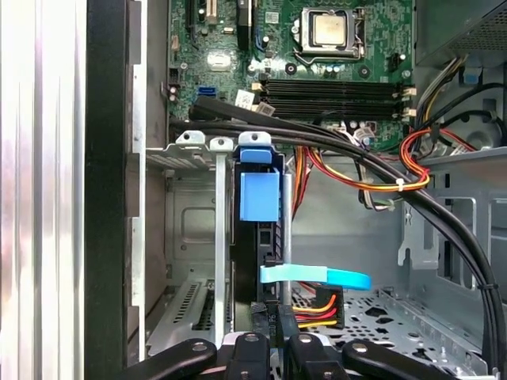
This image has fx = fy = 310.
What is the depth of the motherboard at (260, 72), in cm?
31.1
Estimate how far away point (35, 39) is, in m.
0.313
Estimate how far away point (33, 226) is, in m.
0.316
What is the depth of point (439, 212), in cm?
22.4
